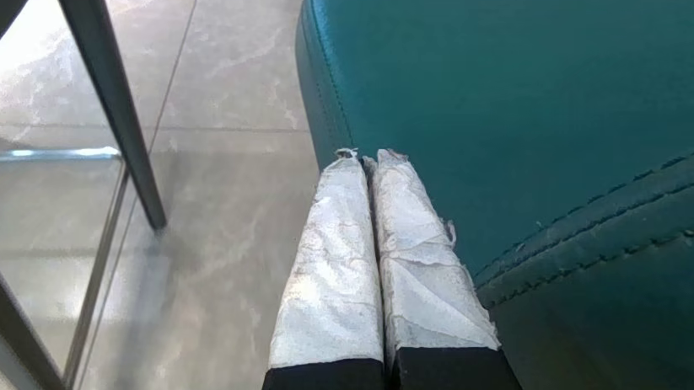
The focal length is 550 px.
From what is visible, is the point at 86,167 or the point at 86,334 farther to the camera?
the point at 86,167

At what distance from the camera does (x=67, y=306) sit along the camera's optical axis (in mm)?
860

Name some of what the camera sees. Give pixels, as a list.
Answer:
- teal seat (578, 87)

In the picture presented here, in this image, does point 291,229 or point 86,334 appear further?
point 291,229

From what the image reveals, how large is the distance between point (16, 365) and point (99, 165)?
2.208 ft

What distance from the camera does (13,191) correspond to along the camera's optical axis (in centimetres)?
100.7

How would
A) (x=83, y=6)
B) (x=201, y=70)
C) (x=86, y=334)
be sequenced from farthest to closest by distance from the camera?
(x=201, y=70) → (x=86, y=334) → (x=83, y=6)

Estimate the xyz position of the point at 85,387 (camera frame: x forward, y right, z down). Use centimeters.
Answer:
(77.7, -38.6, 28.5)

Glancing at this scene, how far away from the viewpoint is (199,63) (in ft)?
4.360

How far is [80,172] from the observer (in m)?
1.057

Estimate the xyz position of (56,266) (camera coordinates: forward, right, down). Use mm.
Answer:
(907, -501, 123)

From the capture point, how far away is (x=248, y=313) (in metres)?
0.884

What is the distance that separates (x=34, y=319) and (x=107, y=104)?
0.377 m

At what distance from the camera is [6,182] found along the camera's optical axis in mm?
1022

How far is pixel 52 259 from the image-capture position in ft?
3.008

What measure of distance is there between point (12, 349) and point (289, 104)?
88.4 cm

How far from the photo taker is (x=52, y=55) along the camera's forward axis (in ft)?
4.275

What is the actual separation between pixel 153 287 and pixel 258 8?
0.918m
